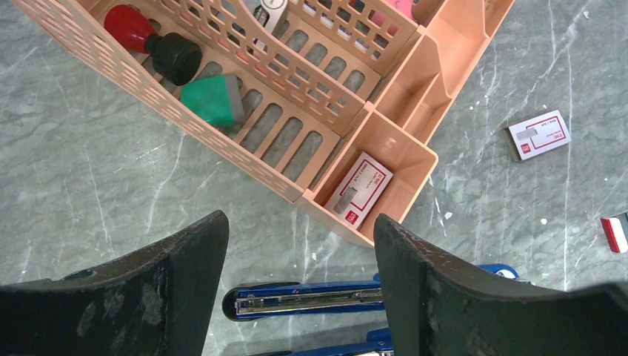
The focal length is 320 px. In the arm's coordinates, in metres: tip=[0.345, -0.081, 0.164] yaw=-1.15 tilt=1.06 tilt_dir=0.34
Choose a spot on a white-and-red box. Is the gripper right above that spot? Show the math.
White-and-red box: pixel (361, 188)
Where the gripper would land: (281, 226)
Gap right in the picture: about 0.072 m
Gap up in the picture: about 0.036 m
Picture right, in the arm's axes = (cos(yaw), sin(yaw)) = (cos(-1.15), sin(-1.15)) = (0.408, -0.913)
Picture up, in the arm's axes = (-sin(yaw), cos(yaw)) = (0.913, 0.408)
Move = gap right * picture right + gap up * picture up = 0.072 * (0.408, -0.913) + 0.036 * (0.913, 0.408) = (0.062, -0.051) m
Goal = tip + move = (0.345, -0.081) + (0.062, -0.051) = (0.407, -0.132) m
Distance to move = sqrt(0.062^2 + (-0.051)^2) = 0.080 m
Lined up (within 0.02 m)? 0.080 >= 0.02, so no
